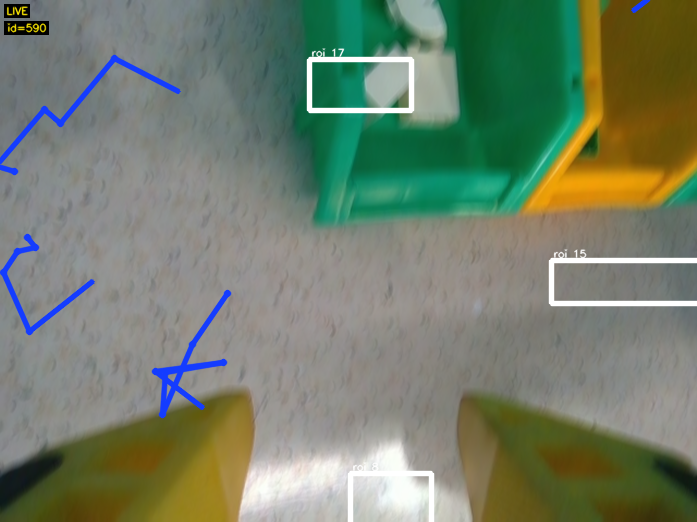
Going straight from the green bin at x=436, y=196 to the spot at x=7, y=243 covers 200 millimetres.
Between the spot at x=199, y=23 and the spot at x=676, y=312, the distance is 398 millimetres.
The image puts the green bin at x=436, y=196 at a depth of 216 millimetres.
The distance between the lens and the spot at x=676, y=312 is 339 millimetres.
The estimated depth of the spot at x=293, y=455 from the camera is 231 millimetres.
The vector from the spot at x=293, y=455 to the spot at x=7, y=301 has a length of 157 millimetres.
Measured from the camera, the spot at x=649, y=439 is 330 millimetres away.
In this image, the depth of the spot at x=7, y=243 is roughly 185 millimetres.
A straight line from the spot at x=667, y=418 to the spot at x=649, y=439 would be 25 millimetres long.
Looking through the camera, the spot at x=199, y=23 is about 212 millimetres away.
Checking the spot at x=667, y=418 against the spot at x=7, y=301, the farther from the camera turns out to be the spot at x=667, y=418.
